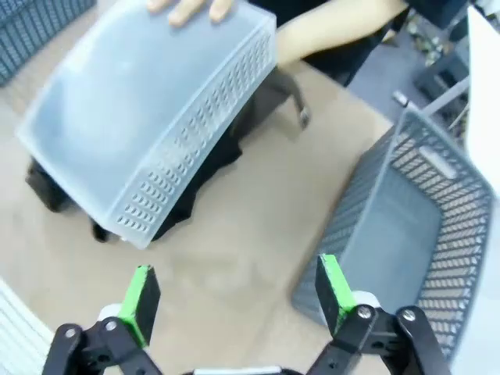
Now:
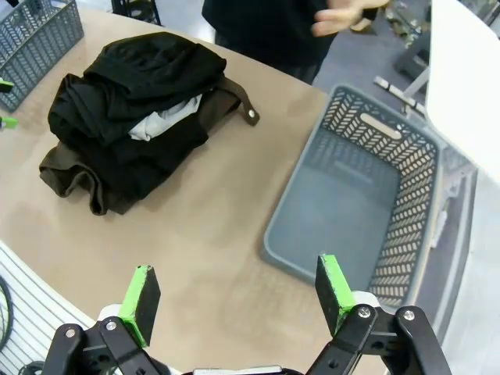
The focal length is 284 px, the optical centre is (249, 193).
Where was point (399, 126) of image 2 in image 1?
[459, 166]
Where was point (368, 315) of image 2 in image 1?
on the gripper
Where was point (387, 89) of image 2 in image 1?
[404, 106]
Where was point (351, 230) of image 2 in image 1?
[391, 275]
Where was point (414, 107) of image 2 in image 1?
hidden
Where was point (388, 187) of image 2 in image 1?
[431, 229]
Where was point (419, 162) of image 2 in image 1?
[468, 207]
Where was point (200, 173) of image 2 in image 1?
[229, 193]
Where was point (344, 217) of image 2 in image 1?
[386, 261]
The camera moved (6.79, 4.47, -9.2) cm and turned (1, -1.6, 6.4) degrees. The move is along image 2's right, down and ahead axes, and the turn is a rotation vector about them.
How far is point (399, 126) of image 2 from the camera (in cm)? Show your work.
Same point in image 1: (459, 166)
Lens distortion: too large to triangulate
Depth ≈ 43.6 cm
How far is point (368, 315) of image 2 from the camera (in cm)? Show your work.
Same point in image 1: it moves with the camera, so can't triangulate
Depth ≈ 9.0 cm
